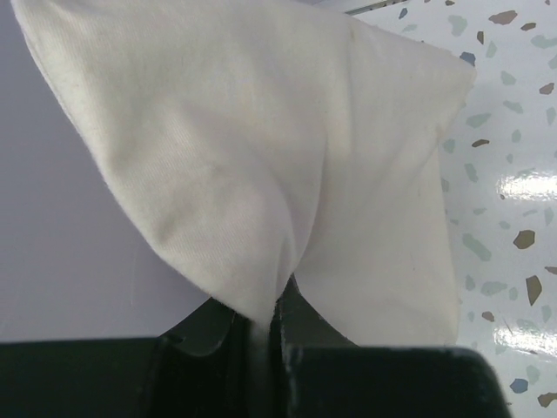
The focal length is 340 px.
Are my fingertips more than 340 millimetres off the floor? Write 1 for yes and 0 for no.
0
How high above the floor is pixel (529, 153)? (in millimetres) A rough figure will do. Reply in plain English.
It's 0 millimetres up.
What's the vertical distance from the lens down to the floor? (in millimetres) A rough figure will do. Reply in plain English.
The camera is at 369 millimetres.
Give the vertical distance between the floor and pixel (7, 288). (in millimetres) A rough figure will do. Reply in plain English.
It's 244 millimetres up.
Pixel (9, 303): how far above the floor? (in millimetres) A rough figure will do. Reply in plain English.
Its height is 243 millimetres.
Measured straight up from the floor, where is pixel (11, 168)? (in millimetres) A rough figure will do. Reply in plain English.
Its height is 238 millimetres.
